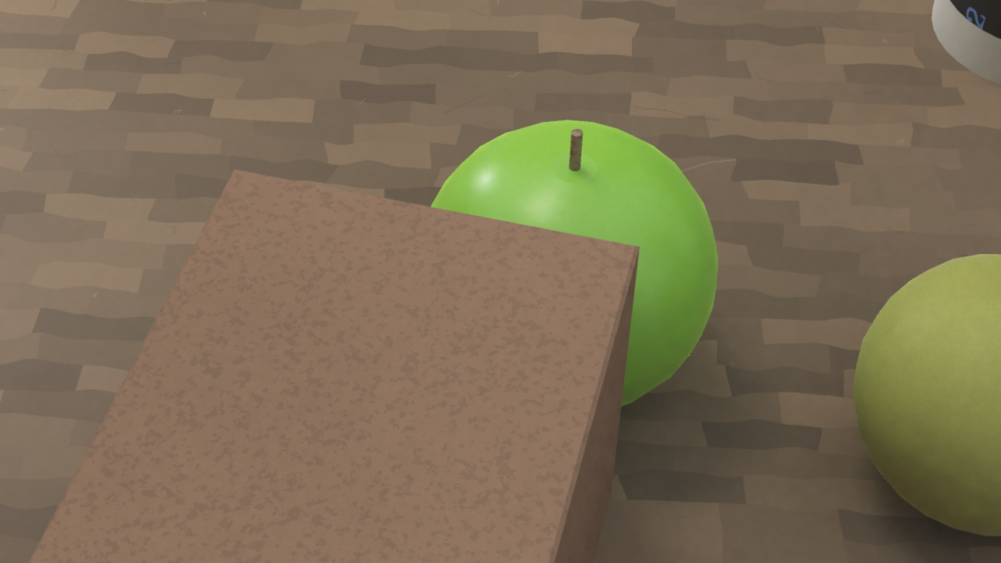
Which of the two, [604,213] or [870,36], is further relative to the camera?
[870,36]

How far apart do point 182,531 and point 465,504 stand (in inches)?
1.85

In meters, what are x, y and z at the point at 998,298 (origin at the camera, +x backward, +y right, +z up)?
(-0.353, 0.104, -0.004)

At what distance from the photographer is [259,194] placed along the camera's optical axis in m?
0.335

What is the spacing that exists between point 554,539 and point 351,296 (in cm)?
6.5

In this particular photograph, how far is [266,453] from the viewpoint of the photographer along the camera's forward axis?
292 millimetres

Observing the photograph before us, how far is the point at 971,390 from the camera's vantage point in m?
0.345

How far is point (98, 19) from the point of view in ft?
1.640

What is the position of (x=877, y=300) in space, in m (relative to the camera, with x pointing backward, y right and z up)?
(-0.430, 0.095, -0.005)

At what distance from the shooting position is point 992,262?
0.365 m

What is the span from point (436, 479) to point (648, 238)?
0.095 meters

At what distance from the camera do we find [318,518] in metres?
0.283

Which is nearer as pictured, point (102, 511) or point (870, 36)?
point (102, 511)

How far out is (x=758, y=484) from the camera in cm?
39.0

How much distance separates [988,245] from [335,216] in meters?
0.196

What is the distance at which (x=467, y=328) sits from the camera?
0.312 m

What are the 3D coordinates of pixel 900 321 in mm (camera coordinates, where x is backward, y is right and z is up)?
(-361, 85, -9)

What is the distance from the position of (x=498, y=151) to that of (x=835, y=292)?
0.106m

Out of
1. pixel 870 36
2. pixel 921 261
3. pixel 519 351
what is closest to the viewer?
pixel 519 351

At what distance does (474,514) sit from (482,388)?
0.027 m

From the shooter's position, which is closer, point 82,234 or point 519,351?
point 519,351

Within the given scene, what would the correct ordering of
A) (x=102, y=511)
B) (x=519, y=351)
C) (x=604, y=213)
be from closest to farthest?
(x=102, y=511) < (x=519, y=351) < (x=604, y=213)

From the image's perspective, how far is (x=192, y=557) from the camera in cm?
27.7
